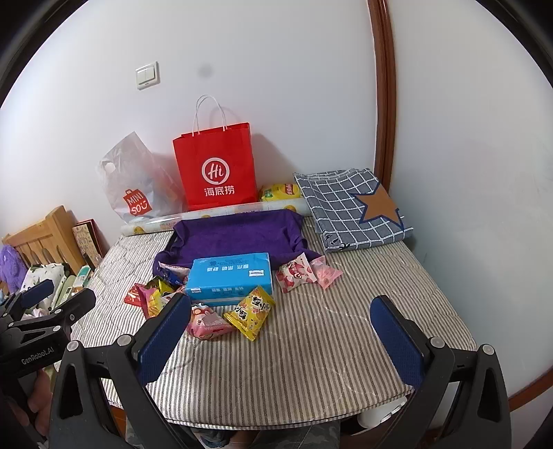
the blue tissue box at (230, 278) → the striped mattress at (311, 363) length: 19.5 cm
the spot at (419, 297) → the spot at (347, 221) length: 26.7 cm
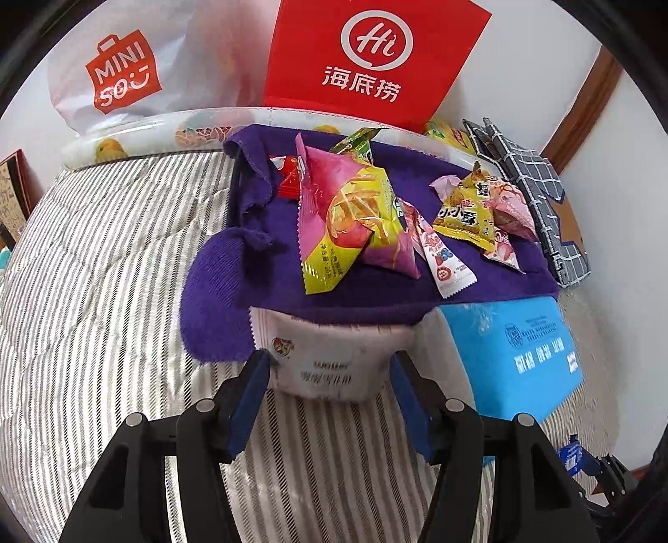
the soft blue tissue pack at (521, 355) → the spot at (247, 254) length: 16.6 cm
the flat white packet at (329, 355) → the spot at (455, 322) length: 6.4 cm
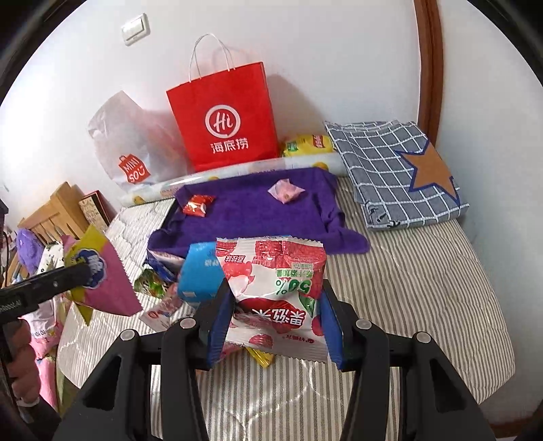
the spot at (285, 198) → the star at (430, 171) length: 33.3 cm
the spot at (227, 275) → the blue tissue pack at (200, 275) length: 16.6 cm
